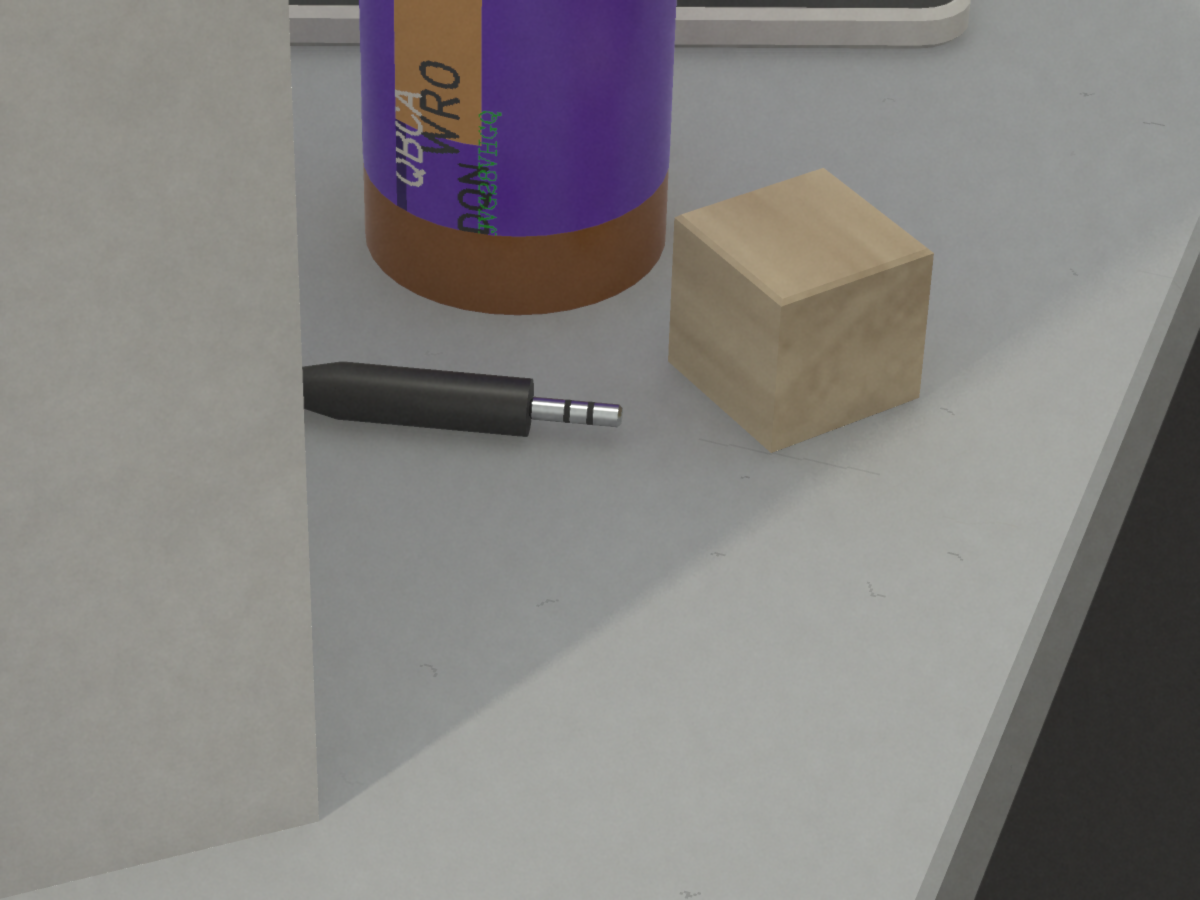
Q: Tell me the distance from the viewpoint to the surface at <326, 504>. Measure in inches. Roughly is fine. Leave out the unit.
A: 19
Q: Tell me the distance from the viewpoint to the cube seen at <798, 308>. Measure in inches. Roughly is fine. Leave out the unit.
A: 19
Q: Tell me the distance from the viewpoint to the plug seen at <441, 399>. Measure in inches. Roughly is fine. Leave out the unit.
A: 19
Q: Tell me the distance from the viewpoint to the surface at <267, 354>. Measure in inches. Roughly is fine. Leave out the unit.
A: 15
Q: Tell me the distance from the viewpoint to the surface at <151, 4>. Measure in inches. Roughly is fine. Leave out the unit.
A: 14
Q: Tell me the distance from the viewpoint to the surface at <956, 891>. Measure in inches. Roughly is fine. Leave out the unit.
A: 17
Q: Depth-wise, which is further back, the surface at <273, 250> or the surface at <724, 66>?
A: surface at <724, 66>
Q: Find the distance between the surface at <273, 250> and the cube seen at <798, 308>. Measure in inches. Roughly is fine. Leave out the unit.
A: 5
